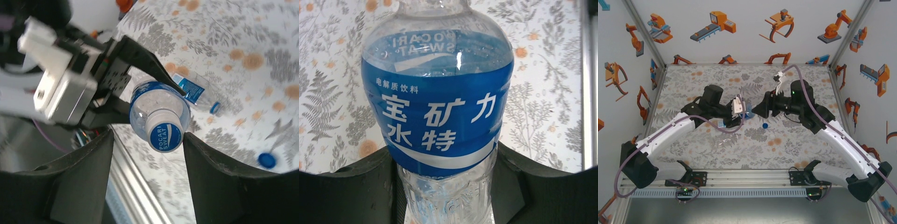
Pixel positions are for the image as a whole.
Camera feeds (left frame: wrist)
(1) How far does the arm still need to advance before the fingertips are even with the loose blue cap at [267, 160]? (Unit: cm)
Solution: 7.2 cm forward.
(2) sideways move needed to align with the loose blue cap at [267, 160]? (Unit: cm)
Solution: 22.3 cm right to line up with the loose blue cap at [267, 160].
